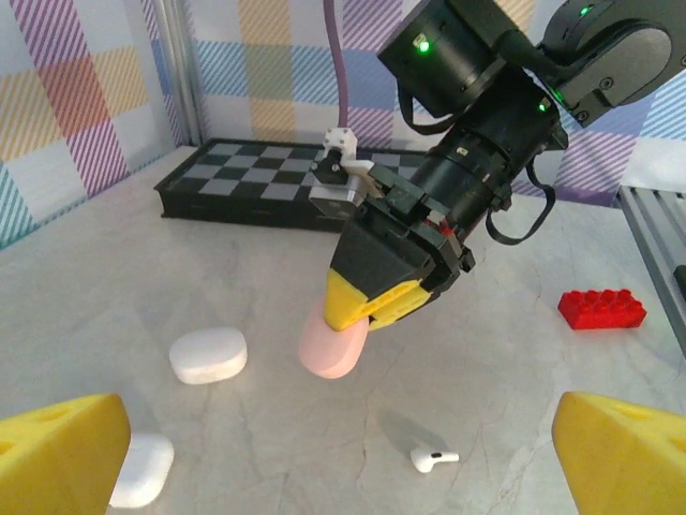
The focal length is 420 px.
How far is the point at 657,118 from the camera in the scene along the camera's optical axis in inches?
22.31

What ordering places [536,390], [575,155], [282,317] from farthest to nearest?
[575,155], [282,317], [536,390]

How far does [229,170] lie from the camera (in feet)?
1.865

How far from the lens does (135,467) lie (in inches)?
10.12

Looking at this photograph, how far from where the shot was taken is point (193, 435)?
11.74 inches

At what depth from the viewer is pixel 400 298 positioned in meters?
0.289

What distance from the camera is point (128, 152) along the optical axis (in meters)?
0.679

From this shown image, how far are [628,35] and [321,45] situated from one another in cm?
52.6

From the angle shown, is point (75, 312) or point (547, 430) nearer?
point (547, 430)

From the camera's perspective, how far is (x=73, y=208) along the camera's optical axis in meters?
0.595

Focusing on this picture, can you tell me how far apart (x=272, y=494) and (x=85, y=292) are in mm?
293

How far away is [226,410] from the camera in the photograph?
1.033 feet

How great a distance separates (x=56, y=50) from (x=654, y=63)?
0.638 m

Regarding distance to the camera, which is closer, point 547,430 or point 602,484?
point 602,484

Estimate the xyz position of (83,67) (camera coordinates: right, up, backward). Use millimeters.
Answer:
(-351, 265, -576)

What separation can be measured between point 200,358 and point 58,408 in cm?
25.2

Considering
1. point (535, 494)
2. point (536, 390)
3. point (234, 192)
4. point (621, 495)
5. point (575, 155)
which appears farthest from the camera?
point (575, 155)

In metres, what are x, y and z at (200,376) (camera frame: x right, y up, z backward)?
(-0.105, -0.090, -0.324)

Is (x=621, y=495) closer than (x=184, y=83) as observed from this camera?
Yes

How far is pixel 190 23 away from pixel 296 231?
454 mm

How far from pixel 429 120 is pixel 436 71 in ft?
1.415

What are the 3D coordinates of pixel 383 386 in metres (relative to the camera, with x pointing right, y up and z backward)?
(0.037, -0.101, -0.333)

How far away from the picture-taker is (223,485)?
26.9 cm
